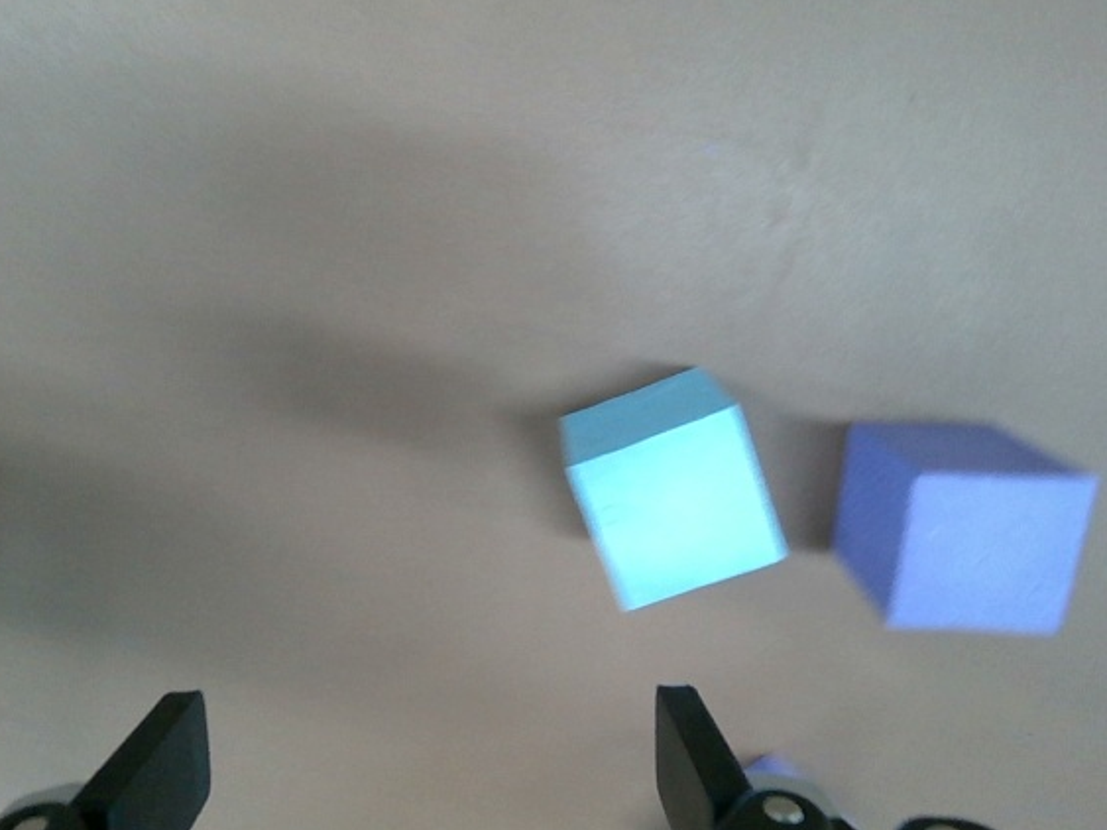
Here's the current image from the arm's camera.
Does the light blue block at pixel (673,490) measure less than 14 cm from side to side?
(A) No (B) Yes
Answer:
(B)
What's the depth to the light blue block at pixel (673,490)?
(A) 57 cm (B) 13 cm (C) 27 cm
Answer:
(C)
